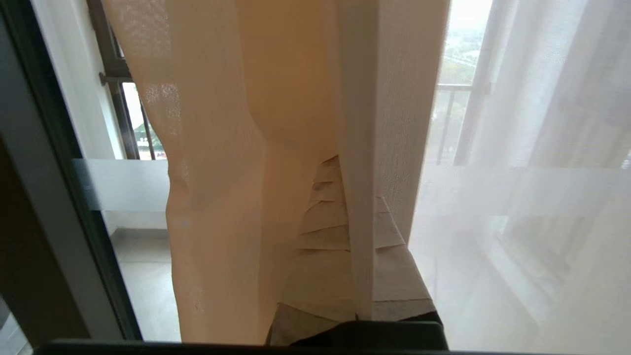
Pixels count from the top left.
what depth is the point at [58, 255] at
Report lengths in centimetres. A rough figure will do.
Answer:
Approx. 37 centimeters
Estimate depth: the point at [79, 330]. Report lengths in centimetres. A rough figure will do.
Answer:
Approx. 42 centimeters
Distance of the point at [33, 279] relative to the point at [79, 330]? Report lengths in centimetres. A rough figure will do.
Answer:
Approx. 10 centimeters
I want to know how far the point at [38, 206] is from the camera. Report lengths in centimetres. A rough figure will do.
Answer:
Approx. 35 centimeters
